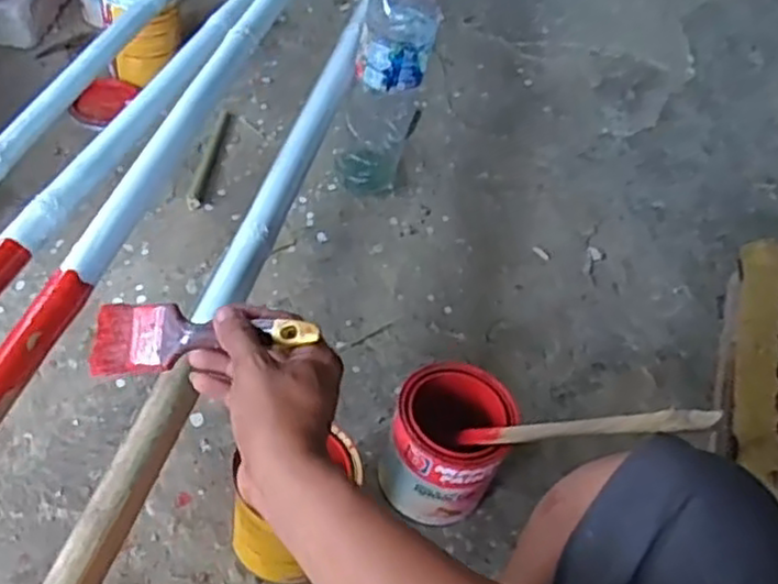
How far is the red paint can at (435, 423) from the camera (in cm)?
76.3
